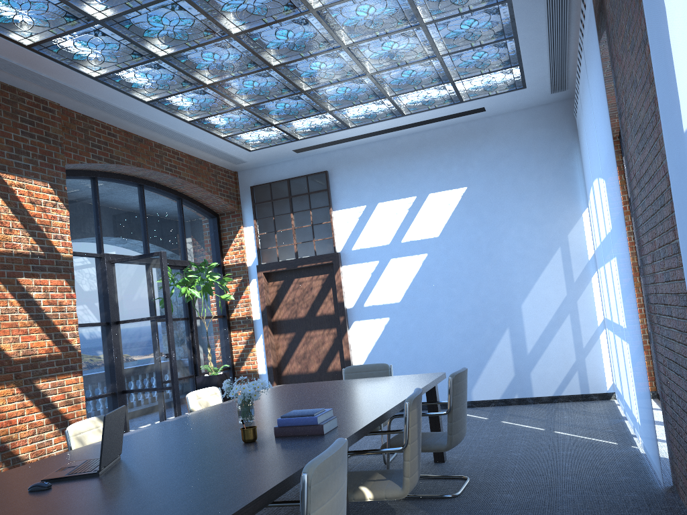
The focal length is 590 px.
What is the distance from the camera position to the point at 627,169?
167 inches

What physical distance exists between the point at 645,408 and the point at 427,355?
4202 mm

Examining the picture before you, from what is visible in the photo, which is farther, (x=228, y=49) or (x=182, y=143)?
(x=182, y=143)

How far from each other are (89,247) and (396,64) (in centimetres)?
410

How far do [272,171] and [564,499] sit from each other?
22.2ft

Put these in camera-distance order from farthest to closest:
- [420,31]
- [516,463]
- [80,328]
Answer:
[80,328] → [420,31] → [516,463]

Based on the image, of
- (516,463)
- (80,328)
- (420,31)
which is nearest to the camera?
(516,463)

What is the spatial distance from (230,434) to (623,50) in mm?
3376

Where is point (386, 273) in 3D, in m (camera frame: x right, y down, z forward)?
(0.64, -0.11, 8.76)

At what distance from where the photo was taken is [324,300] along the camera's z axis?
9155 millimetres

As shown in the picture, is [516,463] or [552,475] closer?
[552,475]

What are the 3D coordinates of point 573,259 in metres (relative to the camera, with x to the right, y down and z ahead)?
(3.05, -0.28, 7.88)

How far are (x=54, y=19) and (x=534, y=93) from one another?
5539mm

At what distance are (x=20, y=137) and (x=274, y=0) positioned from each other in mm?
2855

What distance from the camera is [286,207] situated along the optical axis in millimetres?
9293

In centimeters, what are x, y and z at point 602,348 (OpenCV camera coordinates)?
(337, 87, 774)

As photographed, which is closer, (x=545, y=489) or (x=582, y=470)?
(x=545, y=489)

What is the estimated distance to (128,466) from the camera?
296cm

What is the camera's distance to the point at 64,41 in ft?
16.5

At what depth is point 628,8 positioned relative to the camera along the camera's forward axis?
3.33m

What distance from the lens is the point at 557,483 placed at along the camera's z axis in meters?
4.50

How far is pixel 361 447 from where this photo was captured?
654 centimetres

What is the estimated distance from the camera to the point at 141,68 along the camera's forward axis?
5.67 meters
